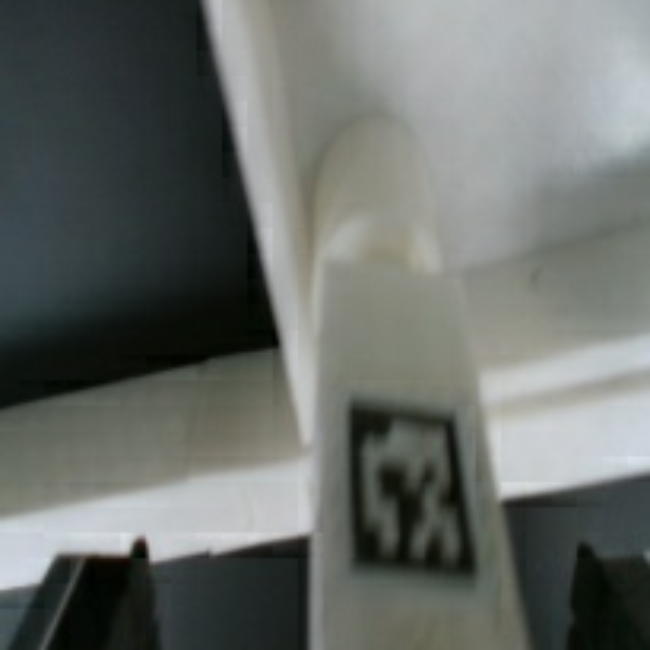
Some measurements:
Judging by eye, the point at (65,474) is 161 mm from the camera.
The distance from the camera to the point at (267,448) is 150 mm.
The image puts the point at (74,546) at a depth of 161 mm.
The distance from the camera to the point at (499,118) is 131 mm.
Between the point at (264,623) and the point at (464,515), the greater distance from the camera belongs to the point at (264,623).
